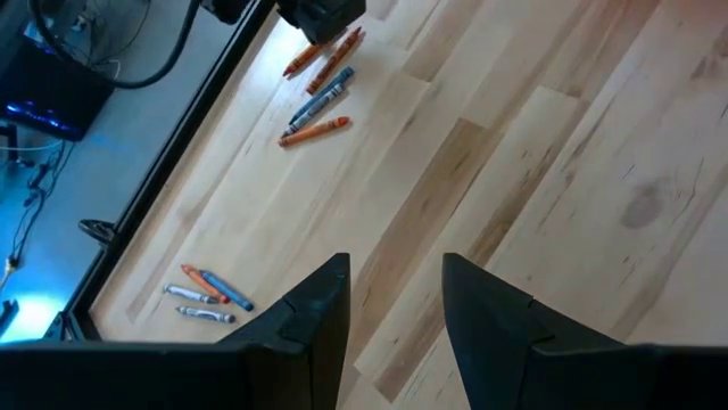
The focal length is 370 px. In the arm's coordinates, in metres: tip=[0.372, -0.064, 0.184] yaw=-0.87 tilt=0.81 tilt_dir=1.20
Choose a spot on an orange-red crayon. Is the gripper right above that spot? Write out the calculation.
Orange-red crayon: at (330, 125)
Where the gripper would land: (498, 310)
Gap right in the image ~ -0.144 m
Gap up in the image ~ 0.189 m
Image right, in the arm's axes = (cos(yaw), sin(yaw)) = (cos(-0.87), sin(-0.87)) = (0.645, -0.764)
Image up, in the arm's axes = (-sin(yaw), cos(yaw)) = (0.764, 0.645)
Move = gap right * image right + gap up * image up = -0.144 * (0.645, -0.764) + 0.189 * (0.764, 0.645) = (0.052, 0.232) m
Goal = tip + move = (0.372, -0.064) + (0.052, 0.232) = (0.424, 0.168) m
Length of the move = sqrt(0.052**2 + 0.232**2) = 0.238 m
Lined up (within 0.02 m)? 0.238 >= 0.02, so no
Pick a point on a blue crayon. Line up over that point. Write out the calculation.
Blue crayon: at (218, 284)
Where the gripper would land: (498, 310)
Gap right in the image ~ -0.285 m
Gap up in the image ~ 0.035 m
Image right, in the arm's axes = (cos(yaw), sin(yaw)) = (cos(-0.87), sin(-0.87)) = (0.645, -0.764)
Image up, in the arm's axes = (-sin(yaw), cos(yaw)) = (0.764, 0.645)
Move = gap right * image right + gap up * image up = -0.285 * (0.645, -0.764) + 0.035 * (0.764, 0.645) = (-0.157, 0.240) m
Goal = tip + move = (0.372, -0.064) + (-0.157, 0.240) = (0.215, 0.176) m
Length of the move = sqrt((-0.157)**2 + 0.240**2) = 0.287 m
Lined up before moving (within 0.02 m)? 0.287 >= 0.02, so no
